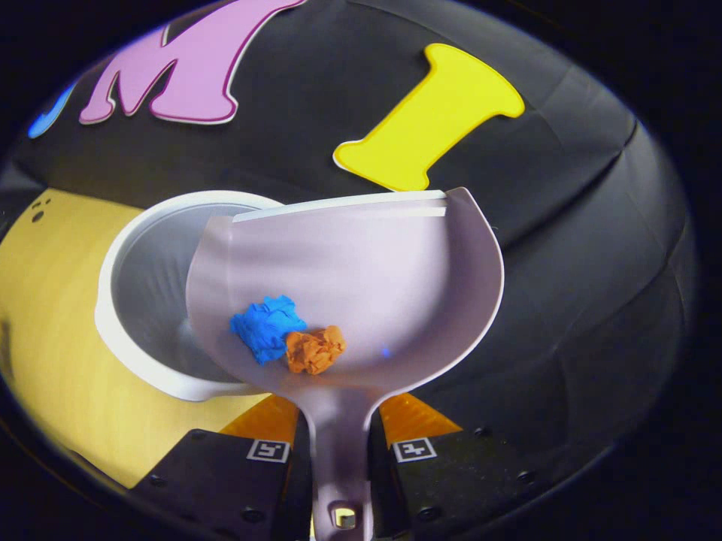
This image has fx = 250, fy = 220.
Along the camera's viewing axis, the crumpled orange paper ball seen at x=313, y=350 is 0.139 m out.
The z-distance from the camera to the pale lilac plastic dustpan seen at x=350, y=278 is 0.171 m.
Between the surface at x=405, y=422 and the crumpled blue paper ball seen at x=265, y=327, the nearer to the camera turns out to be the surface at x=405, y=422.
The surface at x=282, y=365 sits 0.144 m from the camera.
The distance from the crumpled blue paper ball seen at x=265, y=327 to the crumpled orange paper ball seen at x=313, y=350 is 0.040 m.
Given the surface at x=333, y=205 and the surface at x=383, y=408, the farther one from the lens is the surface at x=333, y=205.
